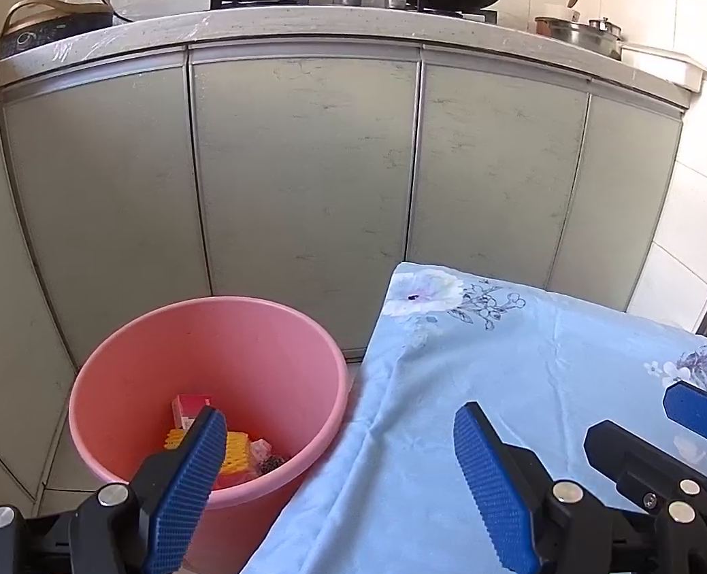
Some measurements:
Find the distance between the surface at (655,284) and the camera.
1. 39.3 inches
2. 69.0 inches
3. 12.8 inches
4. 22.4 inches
1
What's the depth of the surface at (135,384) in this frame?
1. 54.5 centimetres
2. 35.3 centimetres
2
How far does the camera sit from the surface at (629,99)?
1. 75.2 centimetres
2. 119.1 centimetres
1
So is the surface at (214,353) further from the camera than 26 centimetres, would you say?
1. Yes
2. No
1
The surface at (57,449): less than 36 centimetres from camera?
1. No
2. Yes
1
